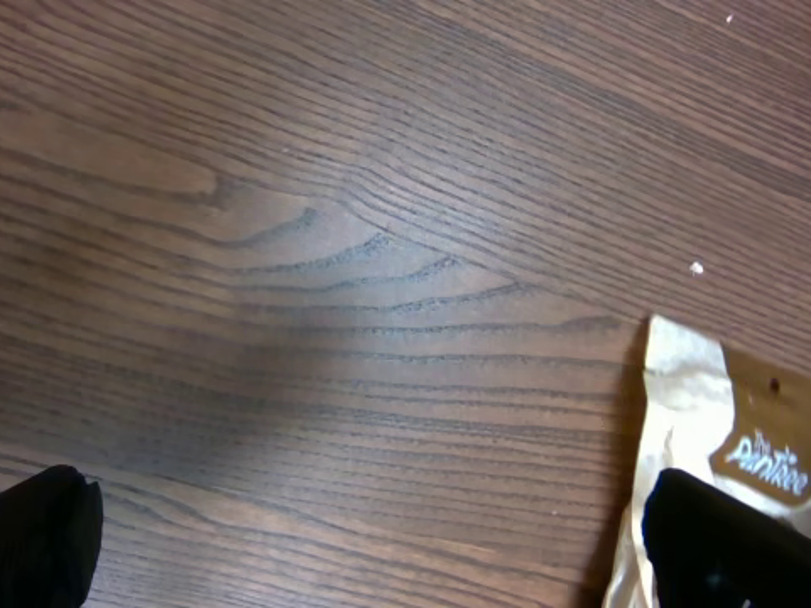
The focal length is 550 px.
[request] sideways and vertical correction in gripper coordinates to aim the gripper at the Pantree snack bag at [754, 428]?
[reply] 7.9 in right, 4.0 in down
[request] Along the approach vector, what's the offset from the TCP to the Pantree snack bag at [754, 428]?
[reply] 5.7 in
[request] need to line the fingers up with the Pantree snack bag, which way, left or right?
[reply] right
